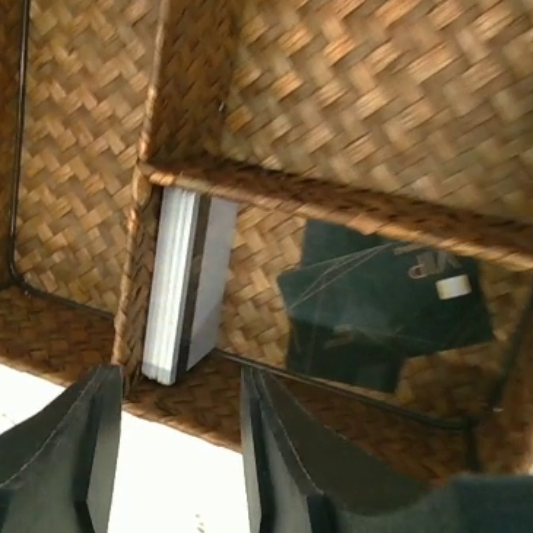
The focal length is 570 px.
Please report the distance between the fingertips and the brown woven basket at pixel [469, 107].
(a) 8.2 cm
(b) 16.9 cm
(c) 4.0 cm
b

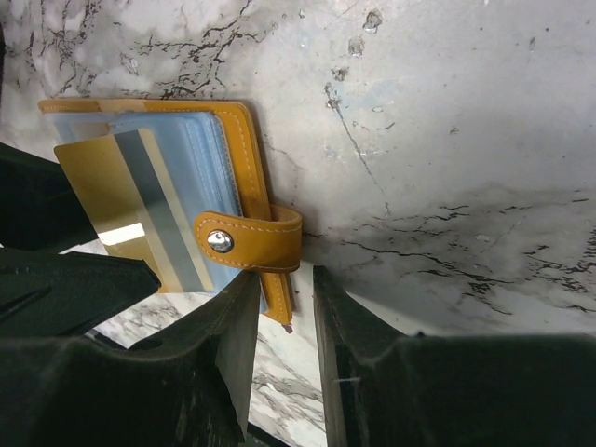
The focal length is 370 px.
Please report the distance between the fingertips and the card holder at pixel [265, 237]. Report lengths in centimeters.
2.9 cm.

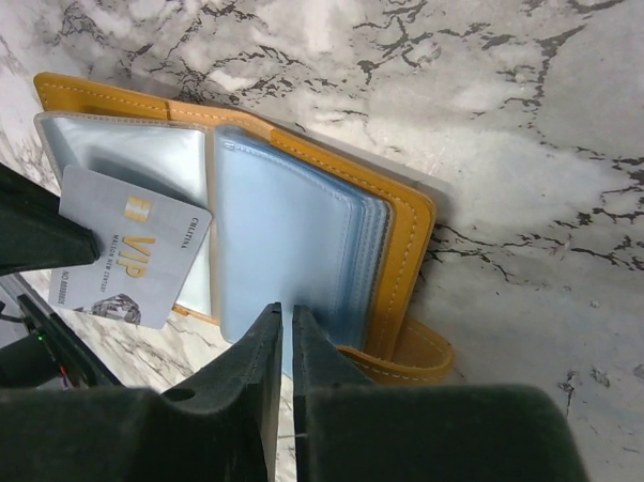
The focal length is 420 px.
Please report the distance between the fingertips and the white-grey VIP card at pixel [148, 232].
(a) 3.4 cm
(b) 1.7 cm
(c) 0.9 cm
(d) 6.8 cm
d

